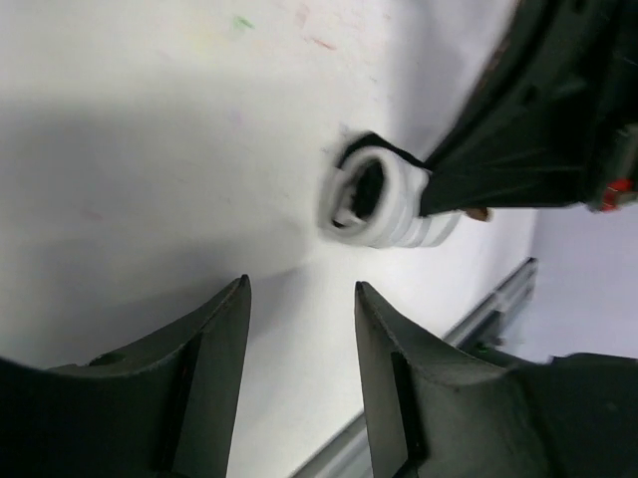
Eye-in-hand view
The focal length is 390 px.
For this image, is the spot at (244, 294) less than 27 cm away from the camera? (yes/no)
yes

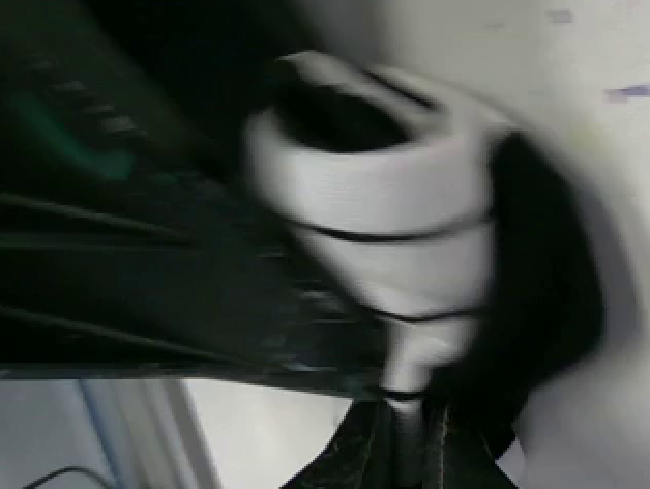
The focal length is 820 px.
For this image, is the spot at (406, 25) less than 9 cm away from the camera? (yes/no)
no

